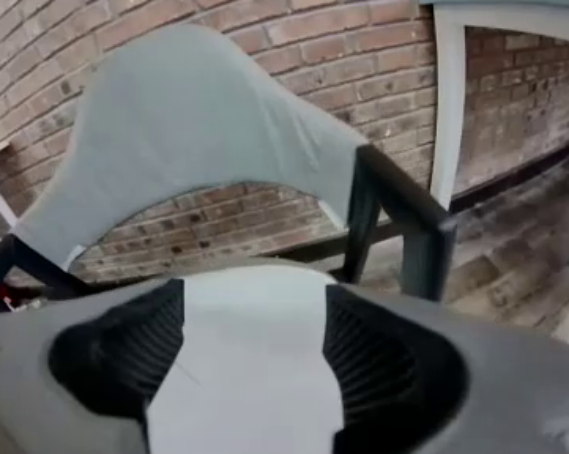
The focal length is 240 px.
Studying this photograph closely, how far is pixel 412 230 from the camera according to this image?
0.151 meters

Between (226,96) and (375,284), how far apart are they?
752 millimetres

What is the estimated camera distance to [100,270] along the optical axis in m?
0.816

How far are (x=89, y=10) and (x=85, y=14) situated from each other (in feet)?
0.045

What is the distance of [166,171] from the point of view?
36.9 cm

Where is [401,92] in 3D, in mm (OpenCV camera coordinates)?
(315, -330, 532)

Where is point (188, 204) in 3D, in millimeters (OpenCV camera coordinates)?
(-279, -60, 658)

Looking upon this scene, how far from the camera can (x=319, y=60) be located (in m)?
0.452

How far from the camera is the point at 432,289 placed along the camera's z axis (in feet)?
0.539

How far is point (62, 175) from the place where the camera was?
27.9cm

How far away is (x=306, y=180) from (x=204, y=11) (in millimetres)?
415

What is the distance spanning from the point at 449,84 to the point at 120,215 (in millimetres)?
805

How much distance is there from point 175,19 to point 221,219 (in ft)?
1.813

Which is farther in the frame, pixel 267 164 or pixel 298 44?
pixel 298 44

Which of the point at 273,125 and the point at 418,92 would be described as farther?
the point at 418,92

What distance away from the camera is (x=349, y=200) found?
0.252m

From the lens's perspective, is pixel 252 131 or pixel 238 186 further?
pixel 238 186

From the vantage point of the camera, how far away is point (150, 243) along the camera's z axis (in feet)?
2.443

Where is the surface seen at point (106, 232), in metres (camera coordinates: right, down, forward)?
(-0.315, 0.024, 0.363)

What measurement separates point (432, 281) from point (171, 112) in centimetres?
38.0

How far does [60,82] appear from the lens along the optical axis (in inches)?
13.90
